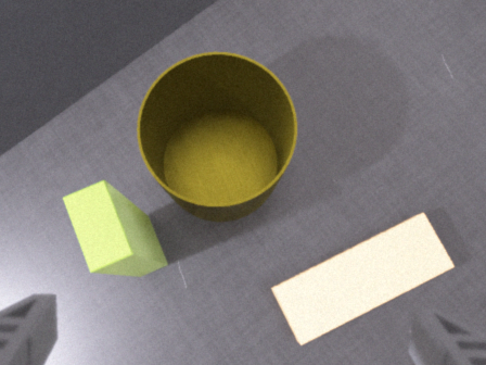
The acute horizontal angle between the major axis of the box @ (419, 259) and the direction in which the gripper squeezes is 28 deg.
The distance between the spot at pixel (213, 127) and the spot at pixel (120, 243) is 21.9 centimeters.
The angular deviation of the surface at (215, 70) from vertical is 1 deg.
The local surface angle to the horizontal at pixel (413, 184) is 0 deg.
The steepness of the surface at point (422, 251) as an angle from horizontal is 0 deg.
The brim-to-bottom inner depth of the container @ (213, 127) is 12.1 centimeters.
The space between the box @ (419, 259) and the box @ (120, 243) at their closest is 9.4 centimeters.
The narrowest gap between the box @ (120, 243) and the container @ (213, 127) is 2.5 centimeters.
